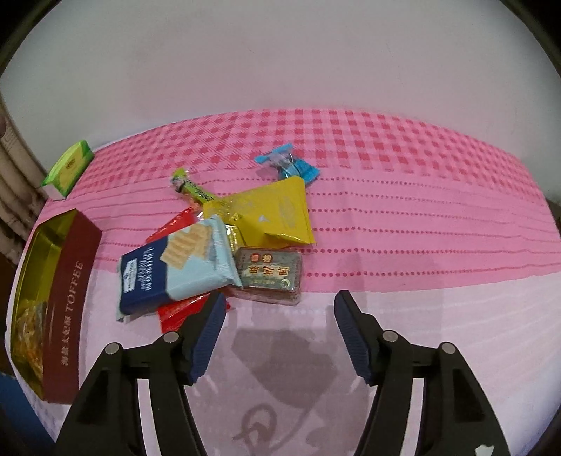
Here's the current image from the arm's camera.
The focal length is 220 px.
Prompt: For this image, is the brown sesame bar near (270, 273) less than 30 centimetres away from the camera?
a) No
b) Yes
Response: b) Yes

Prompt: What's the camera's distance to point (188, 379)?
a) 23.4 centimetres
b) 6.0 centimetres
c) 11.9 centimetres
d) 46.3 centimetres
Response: b) 6.0 centimetres

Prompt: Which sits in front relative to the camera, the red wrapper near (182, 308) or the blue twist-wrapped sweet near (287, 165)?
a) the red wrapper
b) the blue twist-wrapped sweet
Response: a) the red wrapper

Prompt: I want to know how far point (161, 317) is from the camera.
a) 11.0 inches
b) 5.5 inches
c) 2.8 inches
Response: b) 5.5 inches

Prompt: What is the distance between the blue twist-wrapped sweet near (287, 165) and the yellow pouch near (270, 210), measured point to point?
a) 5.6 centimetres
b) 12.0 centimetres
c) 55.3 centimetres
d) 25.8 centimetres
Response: a) 5.6 centimetres

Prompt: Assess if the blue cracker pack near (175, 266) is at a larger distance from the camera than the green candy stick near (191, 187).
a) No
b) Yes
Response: a) No

